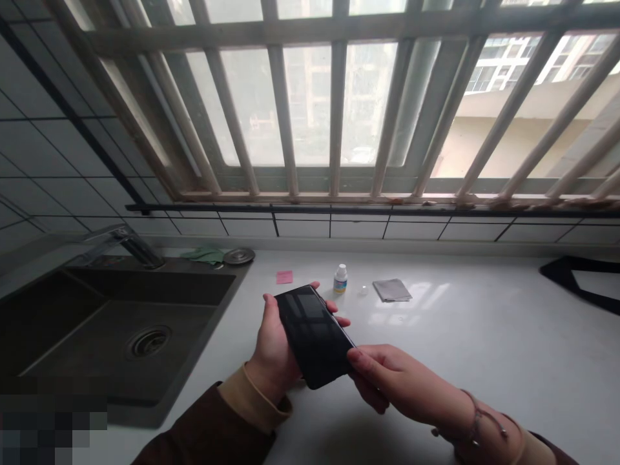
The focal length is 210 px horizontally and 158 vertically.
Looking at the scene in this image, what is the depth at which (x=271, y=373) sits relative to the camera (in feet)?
0.828

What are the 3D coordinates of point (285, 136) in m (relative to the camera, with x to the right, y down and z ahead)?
(-0.048, -0.258, 0.422)

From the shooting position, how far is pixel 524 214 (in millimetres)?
479

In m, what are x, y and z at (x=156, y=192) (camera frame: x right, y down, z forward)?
(-0.382, -0.132, 0.533)

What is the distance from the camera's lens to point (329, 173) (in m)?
0.469

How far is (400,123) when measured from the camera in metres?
0.487

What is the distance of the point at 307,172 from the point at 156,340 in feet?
2.516

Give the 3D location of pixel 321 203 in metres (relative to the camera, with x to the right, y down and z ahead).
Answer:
(0.030, -0.099, 0.521)

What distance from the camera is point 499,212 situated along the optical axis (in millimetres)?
483

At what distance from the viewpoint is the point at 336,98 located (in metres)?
0.365

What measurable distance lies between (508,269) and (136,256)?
959mm

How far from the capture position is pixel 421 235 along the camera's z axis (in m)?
0.890

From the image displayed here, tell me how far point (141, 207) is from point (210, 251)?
235 millimetres

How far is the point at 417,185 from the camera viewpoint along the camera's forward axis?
18.91 inches

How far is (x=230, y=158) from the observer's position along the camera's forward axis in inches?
212.72

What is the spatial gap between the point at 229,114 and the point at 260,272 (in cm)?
52.2

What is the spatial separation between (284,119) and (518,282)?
2.382ft
